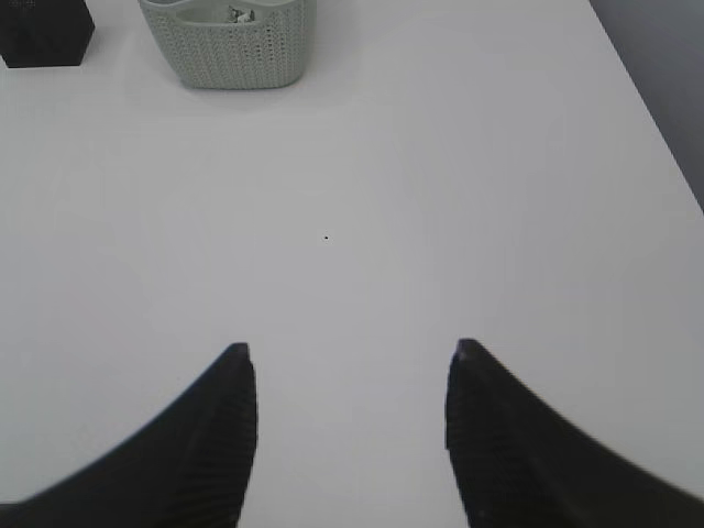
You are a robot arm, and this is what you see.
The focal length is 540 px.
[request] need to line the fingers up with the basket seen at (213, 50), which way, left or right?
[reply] left
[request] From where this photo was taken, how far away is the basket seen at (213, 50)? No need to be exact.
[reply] approx. 47 centimetres
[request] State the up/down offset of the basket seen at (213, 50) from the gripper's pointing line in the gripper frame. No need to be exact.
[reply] 3 centimetres up
